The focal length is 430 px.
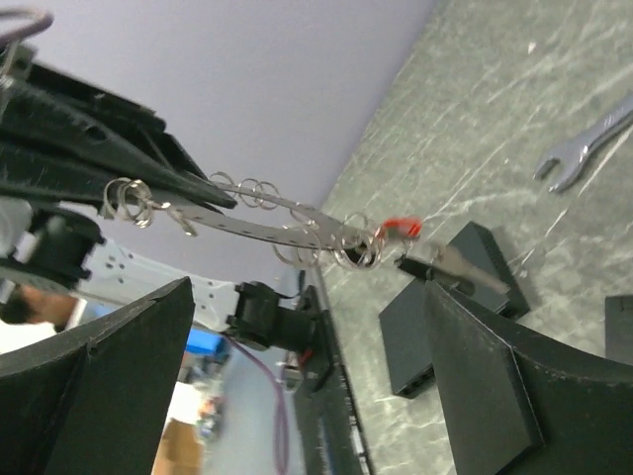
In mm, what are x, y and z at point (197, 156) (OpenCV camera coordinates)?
(-224, -152, 810)

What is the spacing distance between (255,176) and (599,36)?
0.605 m

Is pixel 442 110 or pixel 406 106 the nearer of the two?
pixel 442 110

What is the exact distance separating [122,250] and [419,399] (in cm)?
39.5

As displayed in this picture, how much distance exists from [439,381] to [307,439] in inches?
20.07

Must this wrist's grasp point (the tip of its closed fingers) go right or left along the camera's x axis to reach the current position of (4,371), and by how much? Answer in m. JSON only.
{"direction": "left", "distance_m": 0.048}

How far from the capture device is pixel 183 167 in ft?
0.895

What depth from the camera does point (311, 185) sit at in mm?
872

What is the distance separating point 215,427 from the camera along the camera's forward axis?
975 mm

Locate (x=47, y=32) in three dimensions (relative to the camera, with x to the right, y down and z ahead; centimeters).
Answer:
(-42.5, -32.4, 67.8)

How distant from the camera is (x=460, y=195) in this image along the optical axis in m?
0.477

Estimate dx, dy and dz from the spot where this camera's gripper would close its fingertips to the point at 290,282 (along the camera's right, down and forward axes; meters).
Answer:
(-0.051, 0.074, 0.732)

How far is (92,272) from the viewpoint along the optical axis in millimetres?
513

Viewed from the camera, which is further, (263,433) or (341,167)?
(341,167)

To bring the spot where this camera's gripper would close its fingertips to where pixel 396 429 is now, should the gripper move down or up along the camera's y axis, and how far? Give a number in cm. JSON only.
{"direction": "down", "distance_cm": 17.8}

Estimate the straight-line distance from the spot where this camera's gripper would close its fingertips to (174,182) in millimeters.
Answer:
127

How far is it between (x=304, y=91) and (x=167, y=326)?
717 millimetres

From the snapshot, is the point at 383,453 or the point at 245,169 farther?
the point at 245,169

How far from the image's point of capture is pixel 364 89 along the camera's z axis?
2.604ft

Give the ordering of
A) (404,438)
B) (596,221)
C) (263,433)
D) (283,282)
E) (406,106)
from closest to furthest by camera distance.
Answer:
(596,221), (404,438), (406,106), (263,433), (283,282)

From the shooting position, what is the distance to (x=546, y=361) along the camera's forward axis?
74 millimetres

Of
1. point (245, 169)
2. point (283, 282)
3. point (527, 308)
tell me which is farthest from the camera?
point (283, 282)

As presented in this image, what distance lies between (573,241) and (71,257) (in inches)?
19.84

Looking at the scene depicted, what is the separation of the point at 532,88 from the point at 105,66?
0.652 meters

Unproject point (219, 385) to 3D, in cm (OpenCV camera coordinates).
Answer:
(-24.4, 37.0, 108.0)

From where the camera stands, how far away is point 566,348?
0.081 metres

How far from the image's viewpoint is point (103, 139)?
22.8cm
